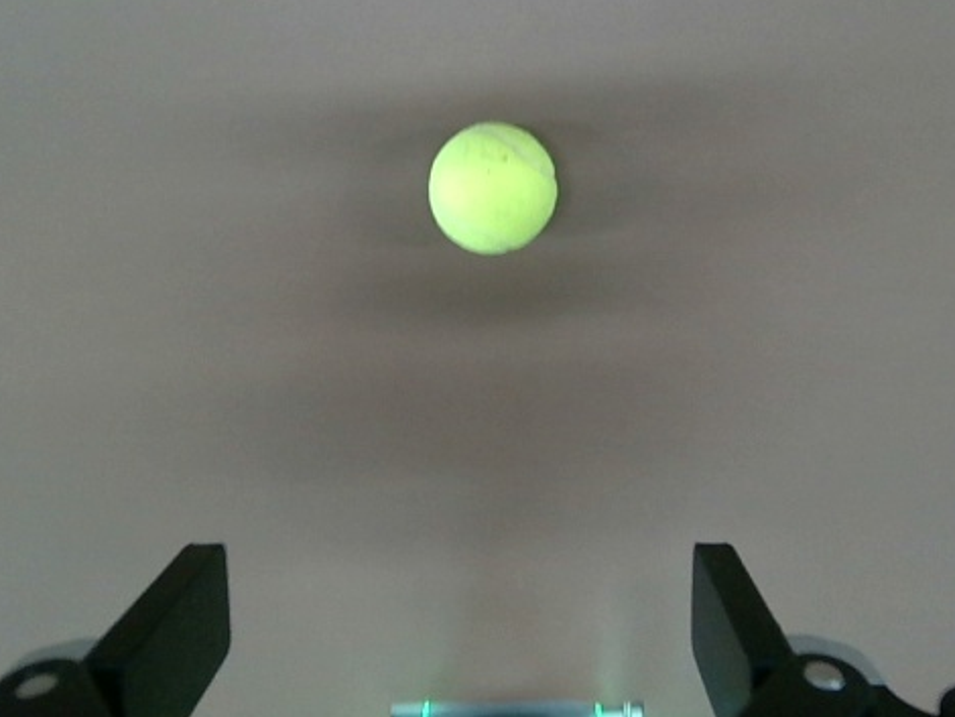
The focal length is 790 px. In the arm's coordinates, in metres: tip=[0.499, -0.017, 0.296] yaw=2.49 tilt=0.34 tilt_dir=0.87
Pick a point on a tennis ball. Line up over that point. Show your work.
Tennis ball: at (494, 189)
Going straight down, the gripper lands at: (496, 184)
Offset right in the picture ≈ 0.000 m
Offset up in the picture ≈ -0.003 m
Picture right, in the arm's axes = (cos(yaw), sin(yaw)) = (cos(2.49), sin(2.49)) = (-0.795, 0.606)
Picture up, in the arm's axes = (-sin(yaw), cos(yaw)) = (-0.606, -0.795)
Move = offset right × picture right + offset up × picture up = 0.000 × (-0.795, 0.606) + (-0.003) × (-0.606, -0.795) = (0.002, 0.002) m
New position = tip + move = (0.499, -0.017) + (0.002, 0.002) = (0.501, -0.015) m
Distance to move = √(0.002² + 0.002²) = 0.003 m
Lined up before the move (within 0.02 m)? 0.003 < 0.02, so yes
